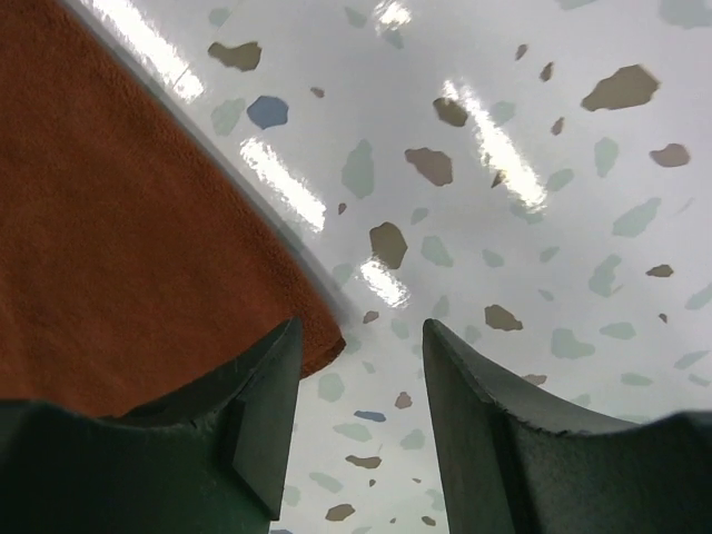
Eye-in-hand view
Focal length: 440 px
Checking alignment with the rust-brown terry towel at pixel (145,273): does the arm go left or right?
For the rust-brown terry towel at pixel (145,273), it's left.
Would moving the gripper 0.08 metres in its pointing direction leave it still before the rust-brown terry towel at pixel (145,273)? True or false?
false
